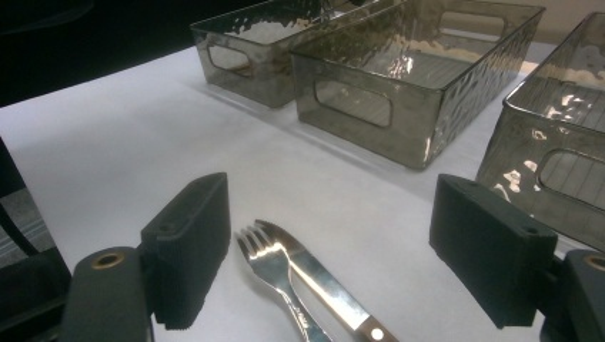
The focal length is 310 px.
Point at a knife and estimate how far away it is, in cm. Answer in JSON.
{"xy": [360, 321], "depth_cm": 17.2}
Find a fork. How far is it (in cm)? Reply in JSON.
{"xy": [266, 255], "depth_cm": 19.5}
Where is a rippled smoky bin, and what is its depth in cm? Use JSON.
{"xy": [390, 81], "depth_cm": 23.4}
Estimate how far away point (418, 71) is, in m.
0.416
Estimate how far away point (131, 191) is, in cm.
27.6
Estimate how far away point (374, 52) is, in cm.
41.0
